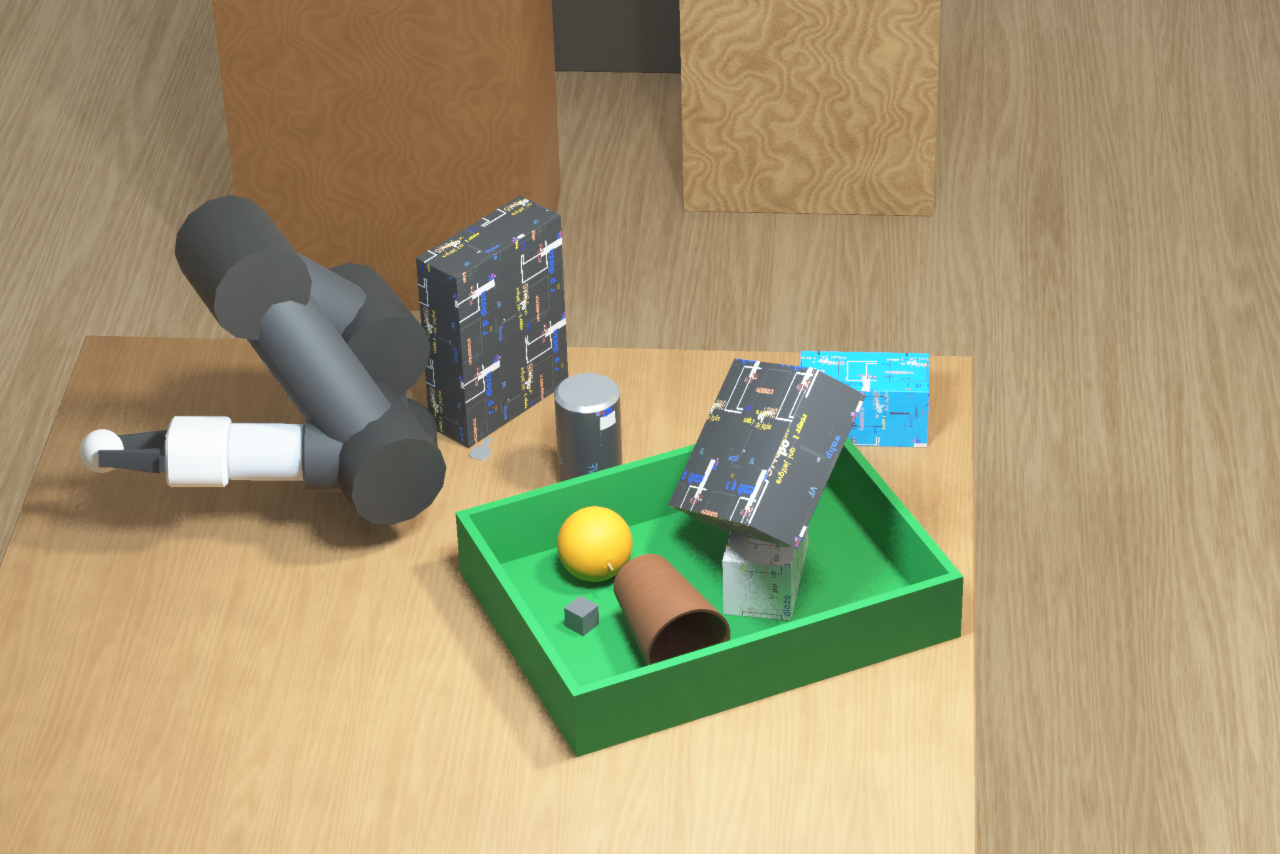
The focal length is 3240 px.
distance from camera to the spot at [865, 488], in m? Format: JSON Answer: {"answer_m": 3.21}
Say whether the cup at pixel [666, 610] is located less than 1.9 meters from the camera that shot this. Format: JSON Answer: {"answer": false}
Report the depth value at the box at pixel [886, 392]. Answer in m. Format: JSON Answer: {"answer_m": 3.31}
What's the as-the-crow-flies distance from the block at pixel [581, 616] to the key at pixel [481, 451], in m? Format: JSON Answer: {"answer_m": 0.32}
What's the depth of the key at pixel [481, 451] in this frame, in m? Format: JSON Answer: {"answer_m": 3.36}
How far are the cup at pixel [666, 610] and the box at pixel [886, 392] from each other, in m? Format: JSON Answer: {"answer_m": 0.42}
